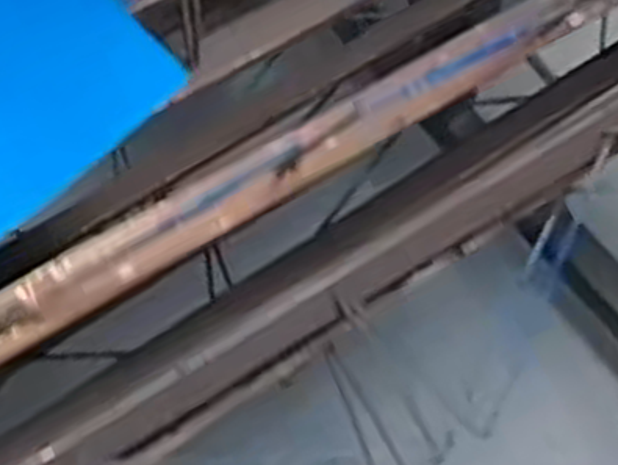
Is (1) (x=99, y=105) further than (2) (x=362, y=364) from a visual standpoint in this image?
No

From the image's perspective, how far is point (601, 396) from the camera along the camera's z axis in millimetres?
1483

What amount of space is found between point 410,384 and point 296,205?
0.564m

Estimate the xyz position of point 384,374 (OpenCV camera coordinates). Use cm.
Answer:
(8.6, 16.6, 142.7)

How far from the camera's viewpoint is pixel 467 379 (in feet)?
4.796

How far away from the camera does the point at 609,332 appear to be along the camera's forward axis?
1.448 meters

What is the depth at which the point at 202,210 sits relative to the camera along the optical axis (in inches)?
24.99

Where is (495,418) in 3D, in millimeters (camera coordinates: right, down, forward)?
(218, 219, 1462)

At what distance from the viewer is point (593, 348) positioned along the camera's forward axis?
4.863 feet

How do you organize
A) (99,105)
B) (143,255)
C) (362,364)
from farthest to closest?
1. (362,364)
2. (143,255)
3. (99,105)

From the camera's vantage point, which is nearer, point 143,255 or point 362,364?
point 143,255

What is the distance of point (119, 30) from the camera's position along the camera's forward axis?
1.872 feet

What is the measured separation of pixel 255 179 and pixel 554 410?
920mm

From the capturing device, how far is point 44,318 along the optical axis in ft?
1.976

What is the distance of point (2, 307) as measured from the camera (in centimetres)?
59.9

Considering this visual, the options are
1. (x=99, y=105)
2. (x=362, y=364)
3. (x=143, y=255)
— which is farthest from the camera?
(x=362, y=364)

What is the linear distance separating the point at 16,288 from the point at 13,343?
29 millimetres

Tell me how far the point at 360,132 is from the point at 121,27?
0.158 metres

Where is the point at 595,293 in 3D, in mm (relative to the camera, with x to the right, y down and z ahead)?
(332, 68, 1433)

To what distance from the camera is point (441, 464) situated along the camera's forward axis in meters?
1.436

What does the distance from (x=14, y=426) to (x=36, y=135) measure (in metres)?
0.347

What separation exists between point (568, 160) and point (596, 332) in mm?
774
